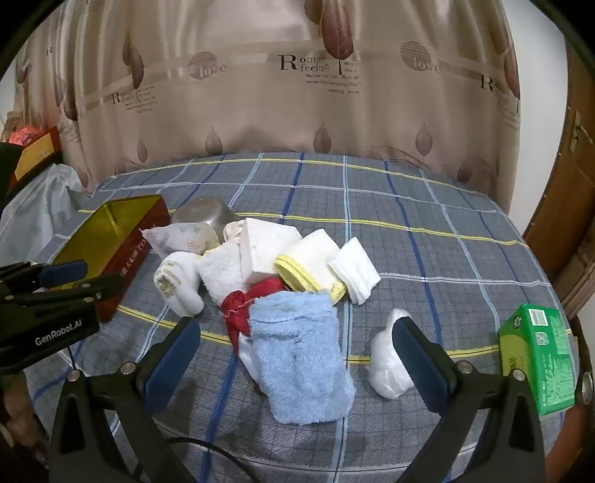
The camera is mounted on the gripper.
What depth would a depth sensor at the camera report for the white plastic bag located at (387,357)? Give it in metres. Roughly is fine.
0.17 metres
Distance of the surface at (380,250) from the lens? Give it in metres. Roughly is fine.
0.31 metres
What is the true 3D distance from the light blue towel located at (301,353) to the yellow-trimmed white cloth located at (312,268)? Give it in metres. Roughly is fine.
0.09 metres
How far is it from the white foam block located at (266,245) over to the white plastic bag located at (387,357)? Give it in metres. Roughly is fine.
0.16 metres
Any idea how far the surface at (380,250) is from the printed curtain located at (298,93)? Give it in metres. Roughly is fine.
0.41 metres
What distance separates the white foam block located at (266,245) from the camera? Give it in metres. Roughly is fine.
0.24 metres
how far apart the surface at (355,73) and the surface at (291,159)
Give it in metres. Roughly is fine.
0.26 metres
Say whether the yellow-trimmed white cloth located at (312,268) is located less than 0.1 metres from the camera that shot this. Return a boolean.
false
